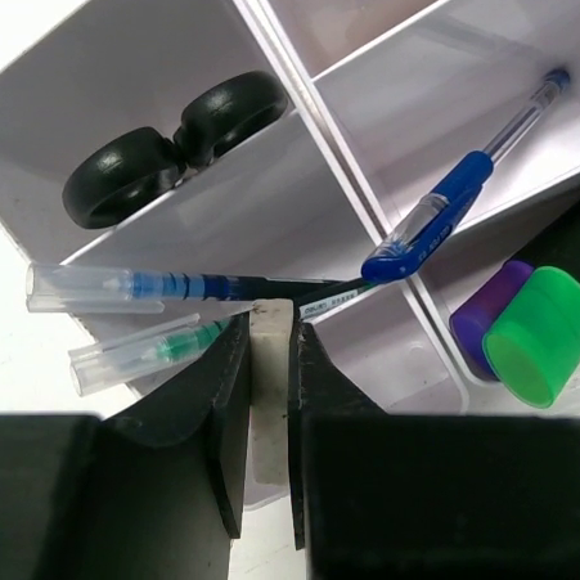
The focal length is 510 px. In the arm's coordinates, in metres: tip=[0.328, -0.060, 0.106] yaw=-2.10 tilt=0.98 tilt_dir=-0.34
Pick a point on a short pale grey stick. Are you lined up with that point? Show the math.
Short pale grey stick: at (271, 386)
Going straight down, the gripper lands at: (335, 324)
Offset right in the image ≈ 0.006 m, ignoring height (the point only appears left of the landing spot because of the viewpoint)
Offset up in the image ≈ -0.013 m
Image right, in the arm's axes = (cos(yaw), sin(yaw)) = (cos(-2.10), sin(-2.10)) = (-0.505, -0.863)
Image up, in the arm's axes = (-sin(yaw), cos(yaw)) = (0.863, -0.505)
Move = offset right * image right + offset up * image up = 0.006 * (-0.505, -0.863) + (-0.013) * (0.863, -0.505) = (-0.014, 0.001) m
New position = tip + move = (0.328, -0.060) + (-0.014, 0.001) = (0.314, -0.059) m
Distance to move = sqrt((-0.014)^2 + 0.001^2) = 0.014 m
Lined up (within 0.02 m)? 0.014 < 0.02, so yes
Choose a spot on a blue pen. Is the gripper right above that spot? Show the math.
Blue pen: at (462, 189)
Going straight down, the gripper lands at: (335, 324)
Offset right in the image ≈ 0.055 m
Offset up in the image ≈ 0.041 m
Image right, in the arm's axes = (cos(yaw), sin(yaw)) = (cos(-2.10), sin(-2.10)) = (-0.505, -0.863)
Image up, in the arm's axes = (-sin(yaw), cos(yaw)) = (0.863, -0.505)
Move = offset right * image right + offset up * image up = 0.055 * (-0.505, -0.863) + 0.041 * (0.863, -0.505) = (0.008, -0.068) m
New position = tip + move = (0.328, -0.060) + (0.008, -0.068) = (0.336, -0.128) m
Distance to move = sqrt(0.008^2 + (-0.068)^2) = 0.068 m
Lined up (within 0.02 m)? 0.068 >= 0.02, so no
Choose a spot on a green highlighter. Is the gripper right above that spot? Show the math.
Green highlighter: at (548, 336)
Going straight down, the gripper lands at: (335, 324)
Offset right in the image ≈ 0.075 m
Offset up in the image ≈ 0.000 m
Image right, in the arm's axes = (cos(yaw), sin(yaw)) = (cos(-2.10), sin(-2.10)) = (-0.505, -0.863)
Image up, in the arm's axes = (-sin(yaw), cos(yaw)) = (0.863, -0.505)
Move = offset right * image right + offset up * image up = 0.075 * (-0.505, -0.863) + 0.000 * (0.863, -0.505) = (-0.038, -0.065) m
New position = tip + move = (0.328, -0.060) + (-0.038, -0.065) = (0.290, -0.125) m
Distance to move = sqrt((-0.038)^2 + (-0.065)^2) = 0.075 m
Lined up (within 0.02 m)? 0.075 >= 0.02, so no
